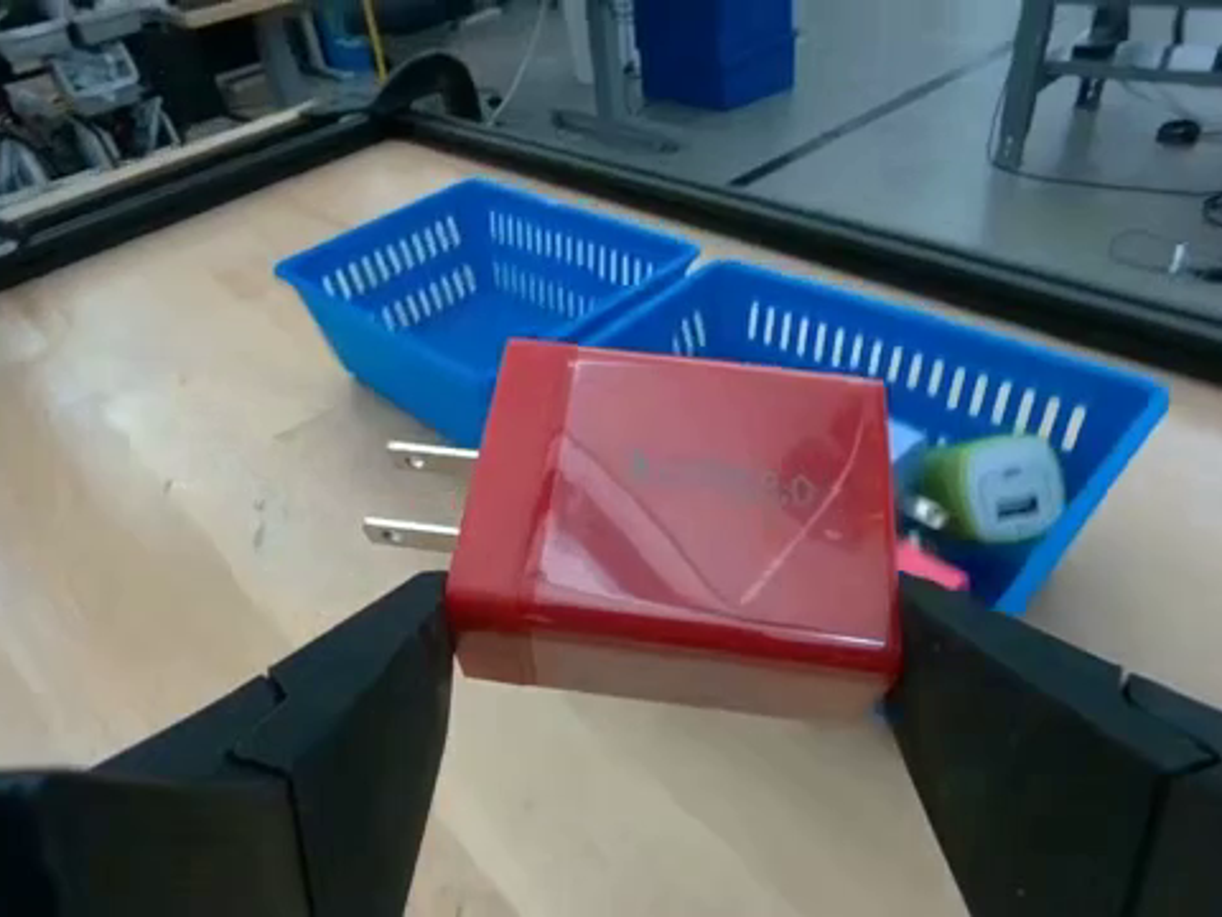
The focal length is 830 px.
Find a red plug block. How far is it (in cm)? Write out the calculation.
Position in the image: (673, 520)
Opposite edges: (465, 508), (897, 556)
Apparent span = sqrt((897 - 465)**2 + (556 - 508)**2) = 435 px
Real span ~ 5.3 cm
Distance from the camera = focal length * real span / apparent span = 830 * 5.3 / 435 = 10.1 cm
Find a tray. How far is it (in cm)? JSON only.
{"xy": [1088, 396], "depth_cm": 23.0}
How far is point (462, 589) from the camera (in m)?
0.096
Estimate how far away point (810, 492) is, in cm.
10.3
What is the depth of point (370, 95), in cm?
67.4
